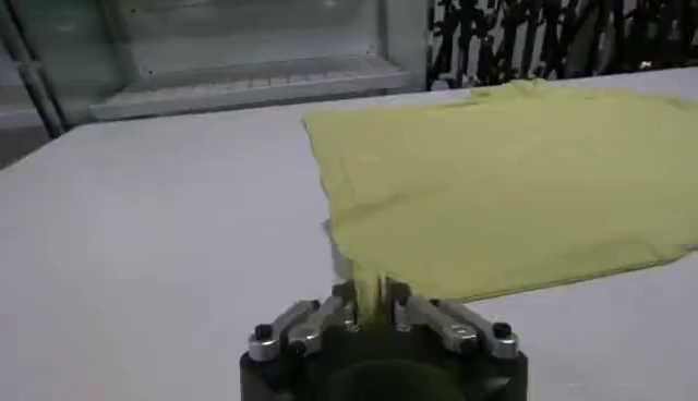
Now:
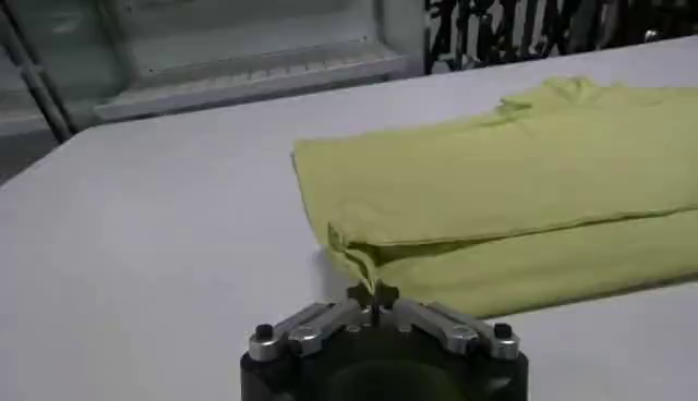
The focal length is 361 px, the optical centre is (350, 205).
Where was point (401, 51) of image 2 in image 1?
[403, 68]
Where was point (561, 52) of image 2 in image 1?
[558, 77]
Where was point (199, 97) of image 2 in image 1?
[198, 102]
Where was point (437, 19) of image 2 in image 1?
[440, 38]
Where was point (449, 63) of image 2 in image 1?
[449, 82]
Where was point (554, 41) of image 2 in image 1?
[552, 67]
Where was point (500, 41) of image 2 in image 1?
[500, 64]
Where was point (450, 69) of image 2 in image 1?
[450, 86]
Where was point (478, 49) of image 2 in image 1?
[478, 70]
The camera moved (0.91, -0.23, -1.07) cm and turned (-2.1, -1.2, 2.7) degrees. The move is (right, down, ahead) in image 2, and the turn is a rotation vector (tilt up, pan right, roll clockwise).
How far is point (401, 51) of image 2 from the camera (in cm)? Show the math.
Same point in image 1: (403, 68)
Lens distortion: small
Corrected for the turn = (403, 68) rotated by (2.1, 1.2, -2.7) degrees = (405, 50)
Parallax in x = 405 - 401 = 4 px, too small to triangulate
Depth ≈ 114.4 cm
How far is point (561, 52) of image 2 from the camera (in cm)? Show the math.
Same point in image 1: (558, 77)
Lens distortion: small
Corrected for the turn = (558, 77) rotated by (2.1, 1.2, -2.7) degrees = (565, 50)
Parallax in x = 565 - 561 = 4 px, too small to triangulate
Depth ≈ 138.9 cm
